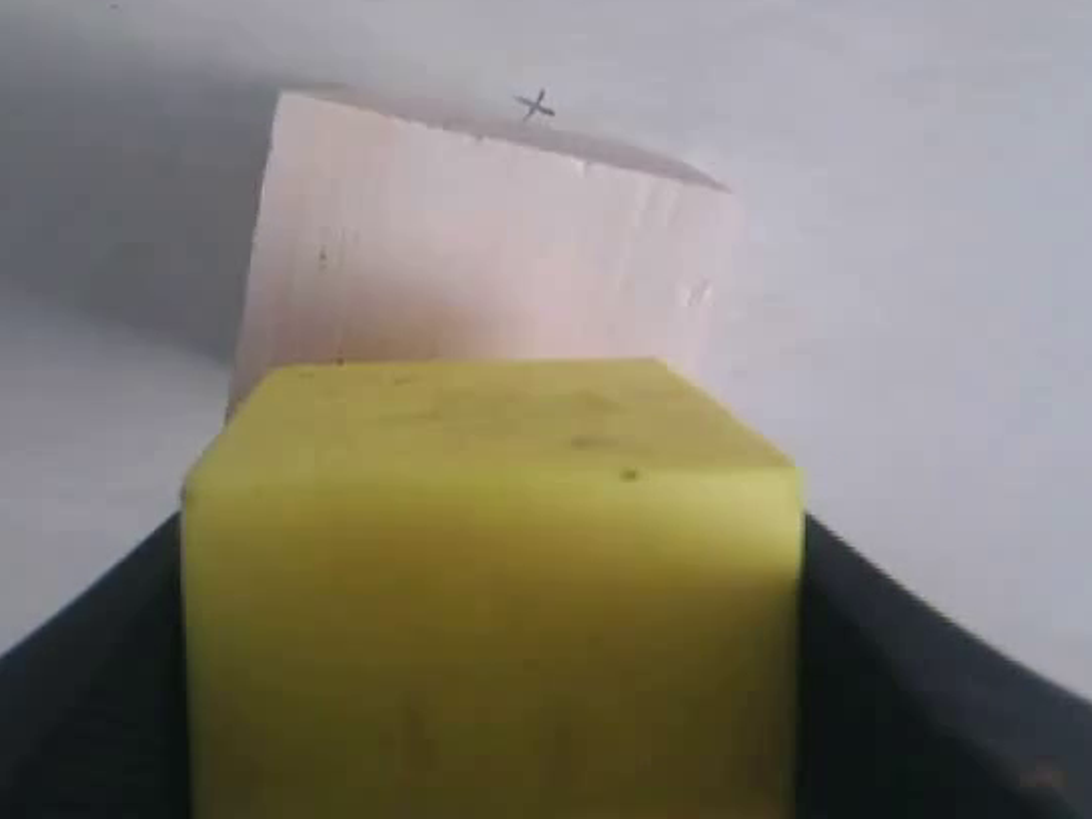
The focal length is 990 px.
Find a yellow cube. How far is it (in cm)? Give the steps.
Position in the image: (489, 589)
Edge pixels: (185, 589), (796, 589)
Size in pixels = 796 - 185 = 611 px
True size ≈ 5.6 cm
Depth = focal length × true size / size in pixels = 990 × 5.6 / 611 = 9.1 cm
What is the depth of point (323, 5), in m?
0.239
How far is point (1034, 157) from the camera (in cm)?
23.4
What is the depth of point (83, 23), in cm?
24.4
